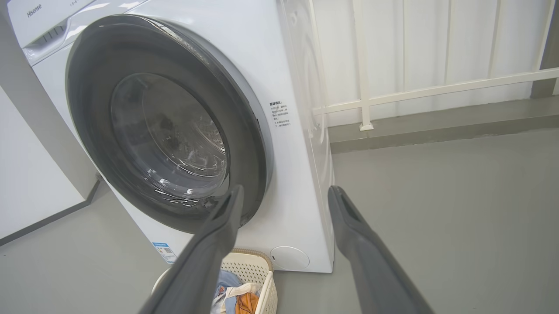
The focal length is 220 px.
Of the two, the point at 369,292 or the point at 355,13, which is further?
the point at 355,13

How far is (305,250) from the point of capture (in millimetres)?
568

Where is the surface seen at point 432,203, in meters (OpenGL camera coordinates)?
(0.546, -0.103, -0.751)

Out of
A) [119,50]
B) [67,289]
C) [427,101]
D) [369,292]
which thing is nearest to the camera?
[369,292]

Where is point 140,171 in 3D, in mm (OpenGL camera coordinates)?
(-364, 7, -565)

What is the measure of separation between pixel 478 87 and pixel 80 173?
2635 mm

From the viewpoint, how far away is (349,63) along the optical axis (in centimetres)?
112.0

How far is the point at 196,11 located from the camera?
0.33 metres

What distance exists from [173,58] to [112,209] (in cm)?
145.8

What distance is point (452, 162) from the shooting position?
915 millimetres

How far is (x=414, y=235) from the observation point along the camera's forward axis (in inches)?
26.00

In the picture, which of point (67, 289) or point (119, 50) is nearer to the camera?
point (119, 50)

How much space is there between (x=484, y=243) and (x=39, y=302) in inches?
62.94

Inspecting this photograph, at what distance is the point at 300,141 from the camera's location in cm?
40.8

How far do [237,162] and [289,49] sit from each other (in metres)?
0.22

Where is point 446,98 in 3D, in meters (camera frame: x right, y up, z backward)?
(0.944, 0.428, -1.179)

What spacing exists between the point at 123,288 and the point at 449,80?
171.1cm

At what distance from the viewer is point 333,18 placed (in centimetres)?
103.6

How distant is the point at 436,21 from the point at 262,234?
1.21 meters

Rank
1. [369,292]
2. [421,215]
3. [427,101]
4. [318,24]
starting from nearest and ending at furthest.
[369,292]
[421,215]
[318,24]
[427,101]

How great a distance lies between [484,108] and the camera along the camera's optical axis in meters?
1.10

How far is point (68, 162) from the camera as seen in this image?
1555 mm

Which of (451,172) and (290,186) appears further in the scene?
(451,172)
